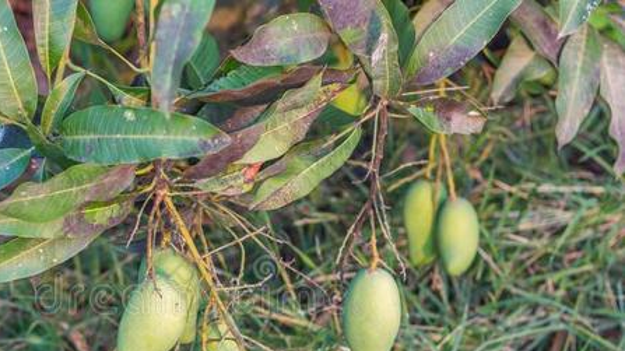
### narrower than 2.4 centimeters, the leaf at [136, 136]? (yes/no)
No

